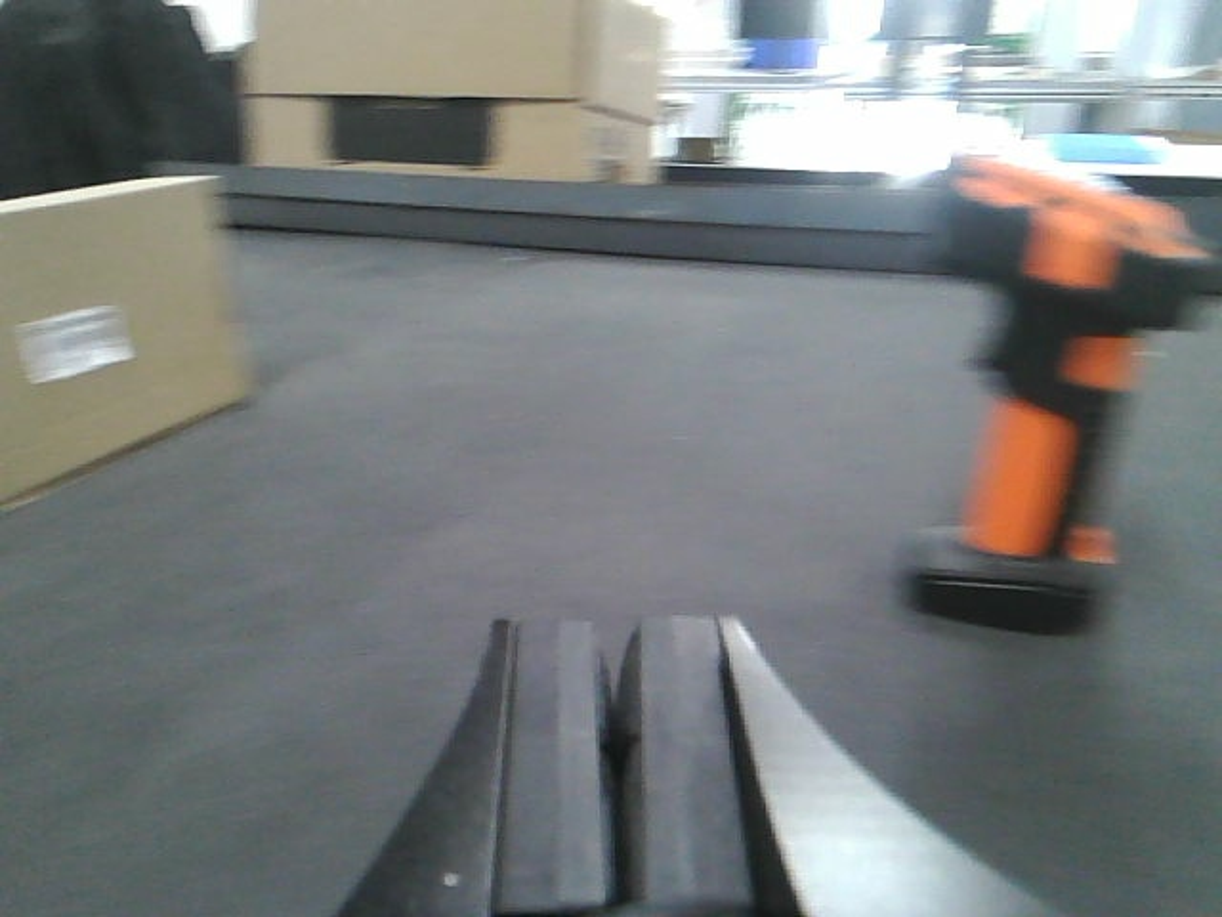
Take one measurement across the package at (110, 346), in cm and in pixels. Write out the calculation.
Actual size ~ 14.7 cm
Edge pixels: (86, 189), (126, 448)
Size in pixels = sqrt((126 - 86)**2 + (448 - 189)**2) = 262 px
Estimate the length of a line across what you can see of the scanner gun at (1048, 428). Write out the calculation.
Actual size ~ 18.0 cm
Edge pixels: (1013, 629), (1092, 179)
Size in pixels = sqrt((1092 - 1013)**2 + (629 - 179)**2) = 457 px
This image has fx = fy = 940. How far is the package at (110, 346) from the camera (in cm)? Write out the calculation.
Depth = focal length * actual size / size in pixels = 940 * 14.7 / 262 = 52.7 cm
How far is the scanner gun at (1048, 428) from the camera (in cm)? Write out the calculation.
Depth = focal length * actual size / size in pixels = 940 * 18.0 / 457 = 37.0 cm
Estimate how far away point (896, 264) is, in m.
1.032
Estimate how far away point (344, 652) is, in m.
0.378
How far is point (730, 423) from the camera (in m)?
0.623
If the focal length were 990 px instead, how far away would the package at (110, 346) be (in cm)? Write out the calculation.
Depth = focal length * actual size / size in pixels = 990 * 14.7 / 262 = 55.5 cm
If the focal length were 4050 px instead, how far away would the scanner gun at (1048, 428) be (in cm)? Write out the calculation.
Depth = focal length * actual size / size in pixels = 4050 * 18.0 / 457 = 159.5 cm
